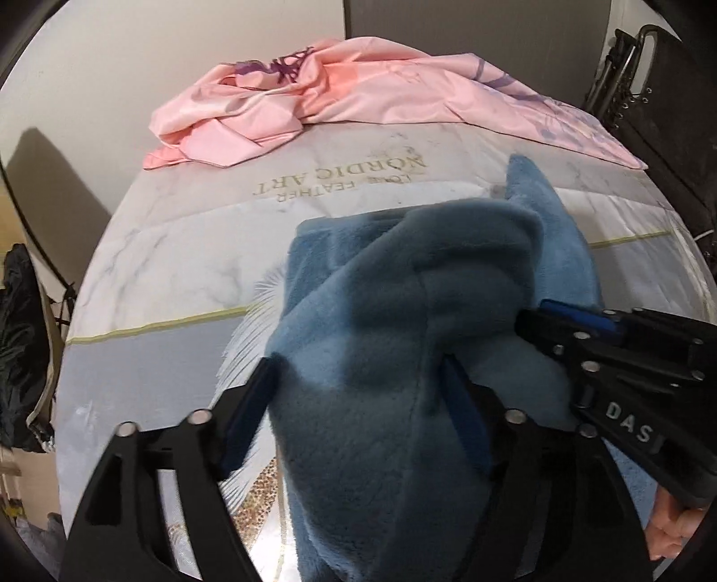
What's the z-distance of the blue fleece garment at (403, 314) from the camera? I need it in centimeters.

The depth is 10.9 centimeters.

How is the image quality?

The scene is lit well enough to see clearly, but the image is a little soft, with shadows on the cloth.

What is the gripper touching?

A soft blue fleece cloth

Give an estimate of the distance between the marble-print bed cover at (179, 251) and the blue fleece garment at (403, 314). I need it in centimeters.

Around 22.5 centimeters, point to point.

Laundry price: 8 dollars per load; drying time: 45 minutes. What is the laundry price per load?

The laundry price is 8 dollars per load.

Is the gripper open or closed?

The gripper is open, with its jaws apart.

